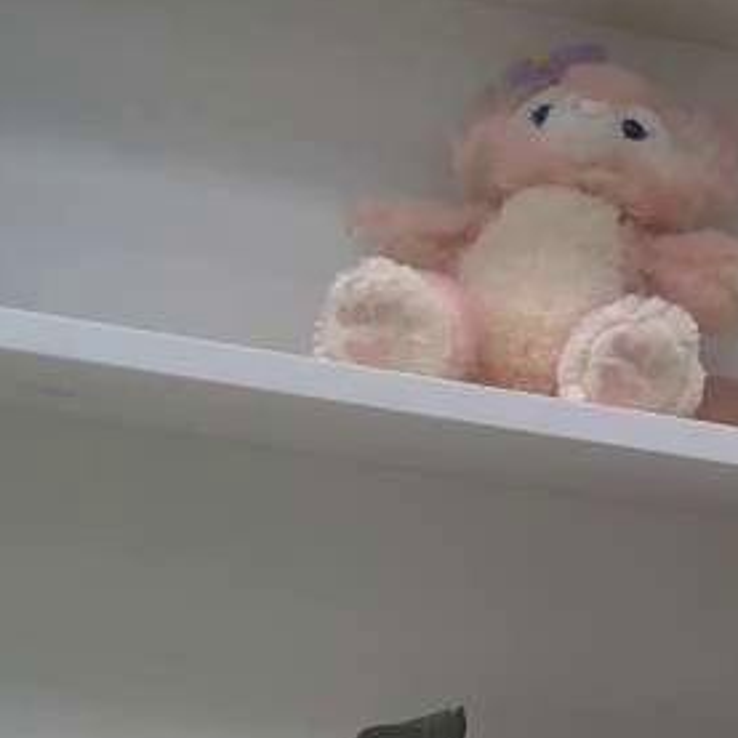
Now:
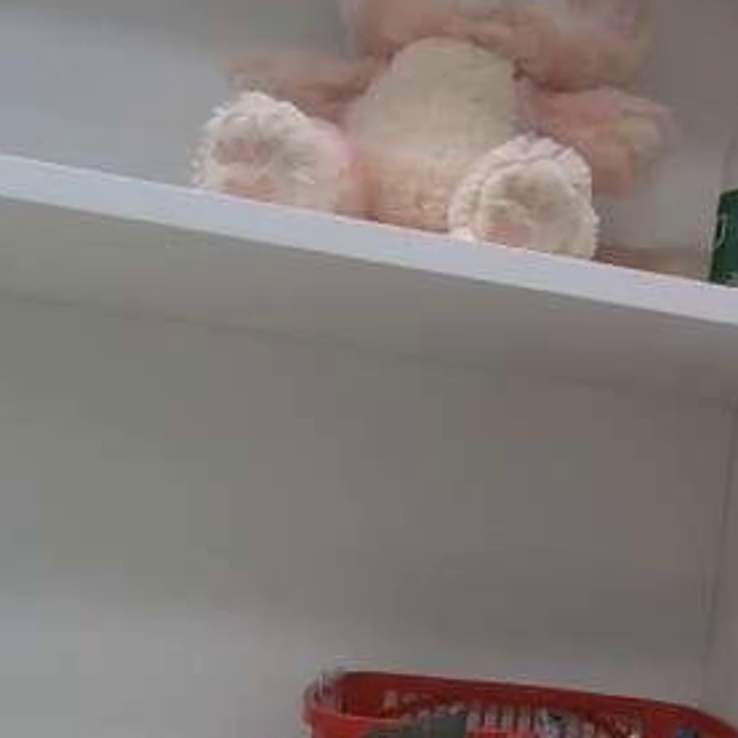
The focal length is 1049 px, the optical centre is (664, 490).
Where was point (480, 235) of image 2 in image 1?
[590, 394]
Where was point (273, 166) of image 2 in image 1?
[391, 328]
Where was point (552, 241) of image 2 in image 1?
[660, 395]
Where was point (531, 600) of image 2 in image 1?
[629, 729]
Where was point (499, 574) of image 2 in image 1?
[597, 702]
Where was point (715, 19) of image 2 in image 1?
out of view
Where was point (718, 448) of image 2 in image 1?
out of view
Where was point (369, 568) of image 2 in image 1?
[469, 696]
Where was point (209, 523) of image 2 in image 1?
[316, 650]
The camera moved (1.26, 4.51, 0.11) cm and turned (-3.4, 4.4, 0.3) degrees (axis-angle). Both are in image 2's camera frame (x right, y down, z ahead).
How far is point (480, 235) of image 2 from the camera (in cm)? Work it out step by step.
Match in image 1: (590, 394)
Lens distortion: small
Corrected for the turn = (590, 394) rotated by (3.4, -4.4, -0.3) degrees = (507, 330)
Shift in y = 330 - 235 = 95 px
Pixels from centre = 330 - 490 = -160 px
Depth = (focal length * move down - pixels from centre * move ahead) / shift = (1049 * 4.51 - (-160) * 0.11) / 95 = (4730.99 - (-17.6)) / 95 = 4748.59 / 95 = 50.0 cm
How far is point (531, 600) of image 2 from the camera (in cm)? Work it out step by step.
Match in image 1: (629, 729)
Lens distortion: small
Corrected for the turn = (629, 729) rotated by (3.4, -4.4, -0.3) degrees = (550, 666)
Shift in y = 666 - 600 = 66 px
Pixels from centre = 666 - 490 = 176 px
Depth = (focal length * move down - pixels from centre * move ahead) / shift = (1049 * 4.51 - 176 * 0.11) / 66 = (4730.99 - 19.36) / 66 = 4711.63 / 66 = 71.4 cm
